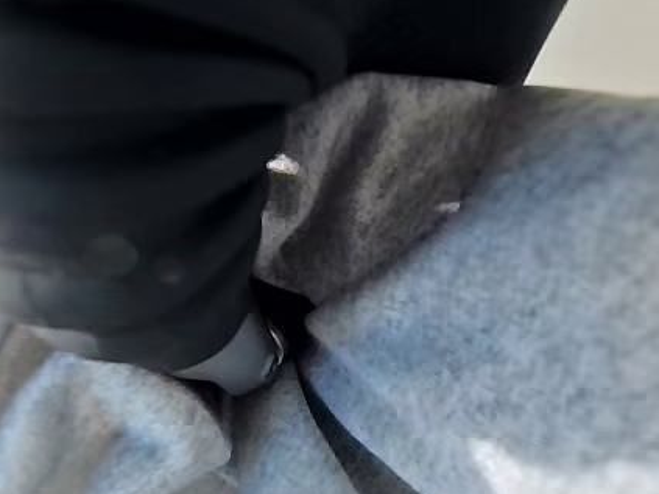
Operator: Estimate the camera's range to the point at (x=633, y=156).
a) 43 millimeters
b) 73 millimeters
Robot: b
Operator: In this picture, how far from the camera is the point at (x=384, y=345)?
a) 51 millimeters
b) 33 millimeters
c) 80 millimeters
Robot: c
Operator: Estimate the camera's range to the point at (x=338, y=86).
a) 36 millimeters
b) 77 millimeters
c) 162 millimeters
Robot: b
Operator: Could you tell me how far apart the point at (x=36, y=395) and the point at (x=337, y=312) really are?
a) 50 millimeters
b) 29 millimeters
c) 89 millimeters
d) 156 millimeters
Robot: a
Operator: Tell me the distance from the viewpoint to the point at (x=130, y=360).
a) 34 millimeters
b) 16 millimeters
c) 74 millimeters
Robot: c
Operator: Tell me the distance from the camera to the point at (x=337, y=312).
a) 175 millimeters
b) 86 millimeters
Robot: b
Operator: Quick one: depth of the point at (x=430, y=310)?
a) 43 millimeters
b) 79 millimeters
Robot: b
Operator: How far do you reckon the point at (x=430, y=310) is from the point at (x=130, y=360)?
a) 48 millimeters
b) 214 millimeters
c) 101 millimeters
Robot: a
